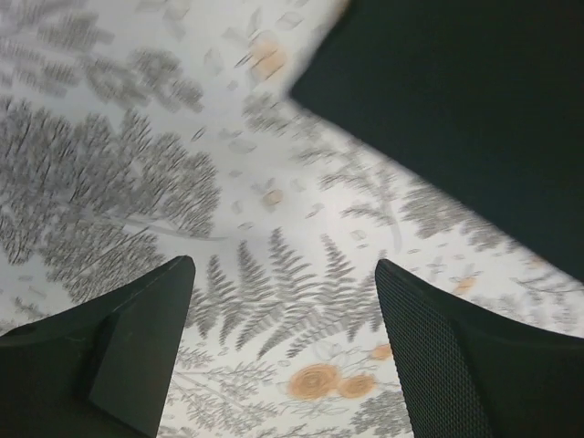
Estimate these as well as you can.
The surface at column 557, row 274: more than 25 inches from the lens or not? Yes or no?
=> no
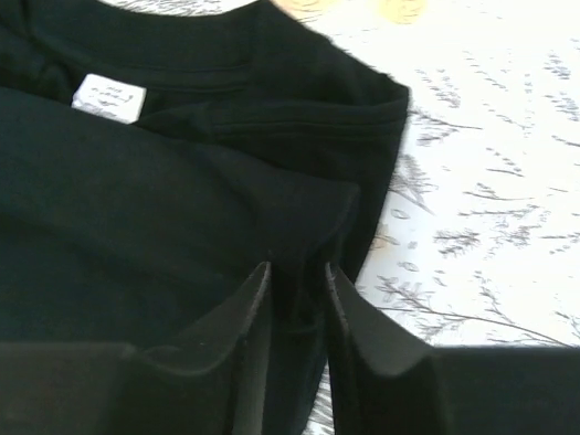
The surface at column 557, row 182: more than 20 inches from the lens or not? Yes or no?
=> no
